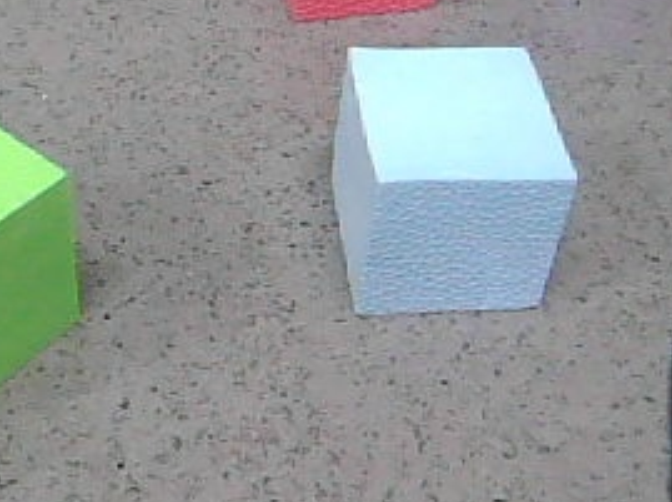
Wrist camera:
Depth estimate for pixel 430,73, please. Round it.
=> 0.38 metres.
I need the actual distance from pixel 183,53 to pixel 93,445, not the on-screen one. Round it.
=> 0.18 metres.
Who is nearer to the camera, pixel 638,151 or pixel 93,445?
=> Pixel 93,445.
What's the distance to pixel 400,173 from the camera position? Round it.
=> 0.35 metres.
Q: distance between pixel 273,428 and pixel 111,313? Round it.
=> 0.06 metres.
